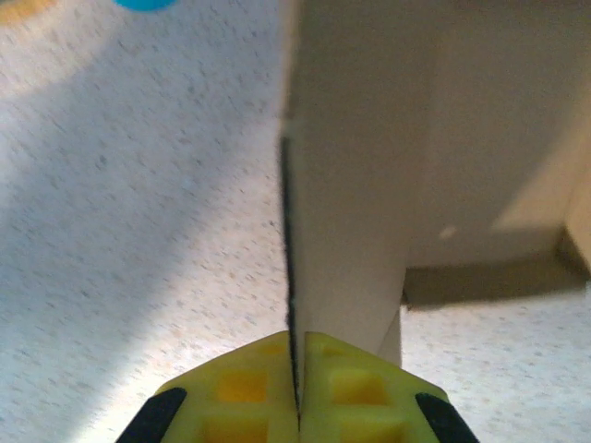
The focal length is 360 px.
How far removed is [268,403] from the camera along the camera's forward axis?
0.061 metres

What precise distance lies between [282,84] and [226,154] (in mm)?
68

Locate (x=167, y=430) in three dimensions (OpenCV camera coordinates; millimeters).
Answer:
(-19, 31, 53)

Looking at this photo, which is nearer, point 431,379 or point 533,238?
point 533,238

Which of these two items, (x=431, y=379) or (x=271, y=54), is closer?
(x=271, y=54)

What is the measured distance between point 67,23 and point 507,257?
0.376 meters

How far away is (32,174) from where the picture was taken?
0.879ft

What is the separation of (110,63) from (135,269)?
15.6 cm

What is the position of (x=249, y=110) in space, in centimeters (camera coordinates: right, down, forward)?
(-3.5, -8.4, 27.4)

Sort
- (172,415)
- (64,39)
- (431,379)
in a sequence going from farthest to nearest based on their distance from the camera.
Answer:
(431,379)
(64,39)
(172,415)

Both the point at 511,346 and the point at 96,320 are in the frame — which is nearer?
the point at 96,320

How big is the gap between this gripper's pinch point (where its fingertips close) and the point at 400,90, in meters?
0.189

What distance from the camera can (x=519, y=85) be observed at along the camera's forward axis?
0.230 m

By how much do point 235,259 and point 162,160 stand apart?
94mm

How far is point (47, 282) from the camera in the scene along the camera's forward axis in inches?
10.88

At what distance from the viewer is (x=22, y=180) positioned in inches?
10.55

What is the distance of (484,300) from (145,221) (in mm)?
260

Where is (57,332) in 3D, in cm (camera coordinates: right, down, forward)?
(-18.7, 8.8, 28.0)

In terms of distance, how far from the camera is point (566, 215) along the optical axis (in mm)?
266

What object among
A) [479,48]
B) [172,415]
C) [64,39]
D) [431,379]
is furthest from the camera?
[431,379]

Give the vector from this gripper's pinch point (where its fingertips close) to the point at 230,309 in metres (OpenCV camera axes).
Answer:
(-0.053, 0.037, 0.194)

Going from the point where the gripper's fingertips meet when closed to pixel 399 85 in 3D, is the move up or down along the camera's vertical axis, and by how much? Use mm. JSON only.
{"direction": "up", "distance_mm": 119}

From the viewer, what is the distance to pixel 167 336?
11.27 inches

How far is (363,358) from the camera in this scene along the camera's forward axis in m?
0.075

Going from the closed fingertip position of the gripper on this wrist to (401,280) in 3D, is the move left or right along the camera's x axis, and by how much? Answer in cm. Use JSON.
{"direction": "right", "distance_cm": 8.2}

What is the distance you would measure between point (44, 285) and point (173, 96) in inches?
6.97

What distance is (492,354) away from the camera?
306 millimetres
